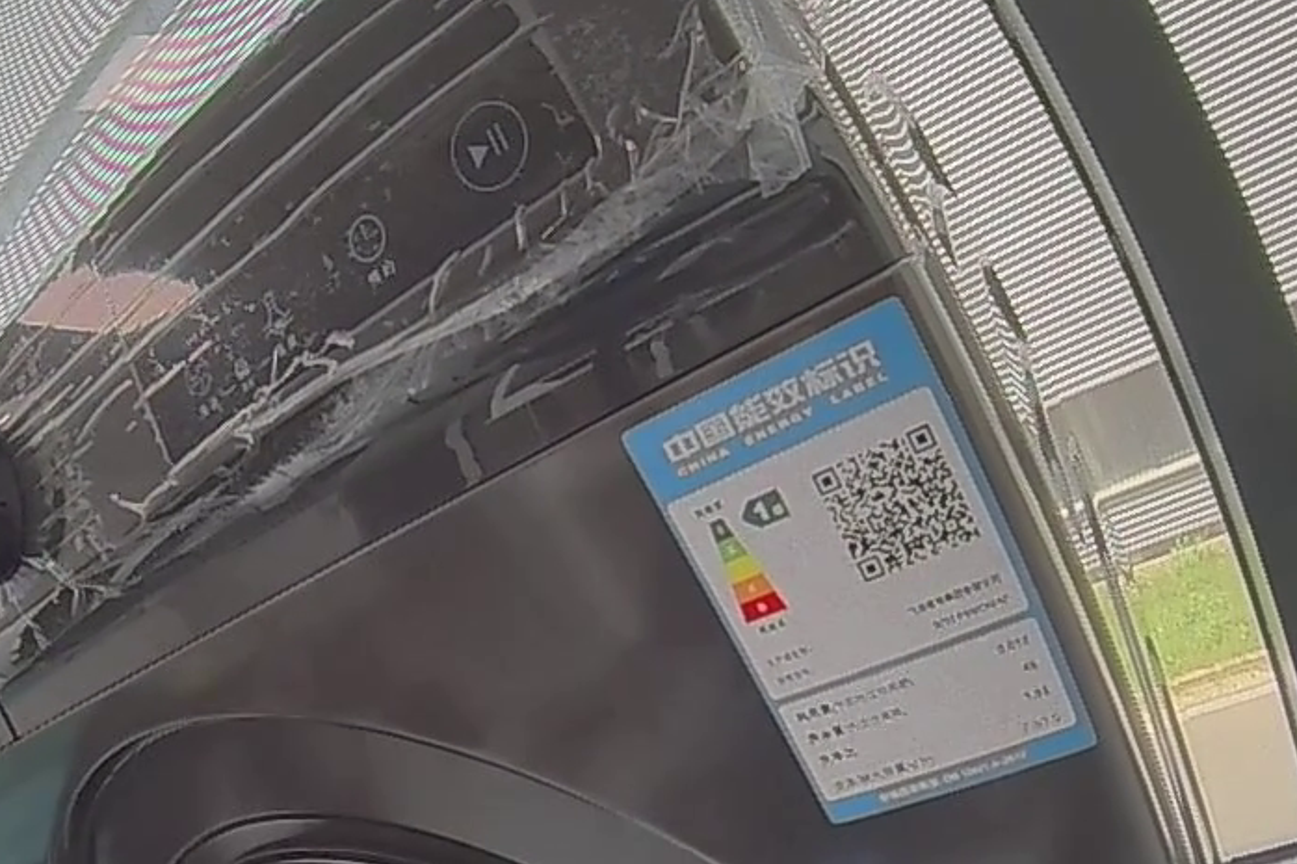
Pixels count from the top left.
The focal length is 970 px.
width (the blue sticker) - 7 centimeters.
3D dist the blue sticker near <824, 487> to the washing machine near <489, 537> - 8 centimeters.
